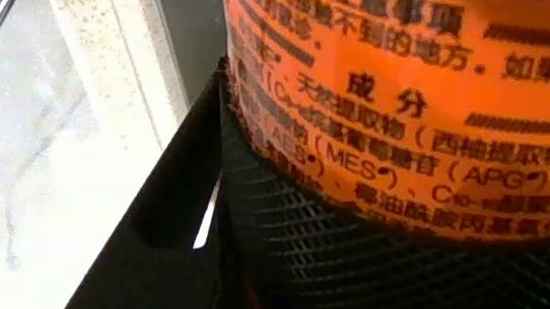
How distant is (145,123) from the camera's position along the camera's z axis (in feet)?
2.165

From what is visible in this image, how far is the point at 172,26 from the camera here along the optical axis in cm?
51.5

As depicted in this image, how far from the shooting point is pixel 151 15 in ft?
1.670

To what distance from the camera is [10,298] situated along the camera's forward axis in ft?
2.395

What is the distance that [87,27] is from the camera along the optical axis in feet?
1.908

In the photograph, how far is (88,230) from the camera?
2.385ft
